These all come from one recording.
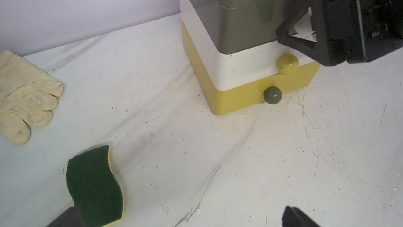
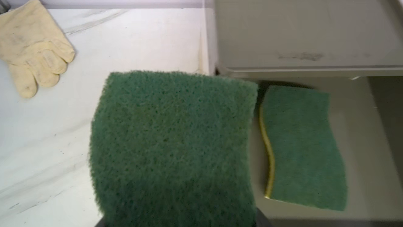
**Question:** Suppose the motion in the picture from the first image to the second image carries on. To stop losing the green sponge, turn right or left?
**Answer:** right

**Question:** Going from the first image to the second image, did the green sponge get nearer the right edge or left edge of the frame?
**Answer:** right edge

